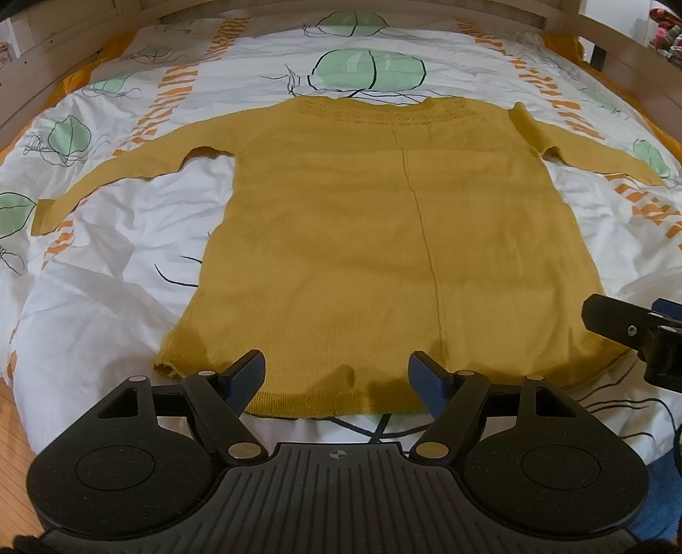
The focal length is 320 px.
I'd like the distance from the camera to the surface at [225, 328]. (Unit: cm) About 24.1 centimeters
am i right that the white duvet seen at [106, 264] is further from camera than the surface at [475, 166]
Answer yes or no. No
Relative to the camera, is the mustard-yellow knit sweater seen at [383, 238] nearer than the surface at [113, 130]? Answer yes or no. Yes
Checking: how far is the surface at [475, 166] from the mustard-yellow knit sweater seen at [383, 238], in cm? About 17.2 centimeters
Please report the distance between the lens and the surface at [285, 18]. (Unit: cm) About 83.5 centimeters
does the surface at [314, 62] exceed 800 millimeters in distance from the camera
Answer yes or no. No
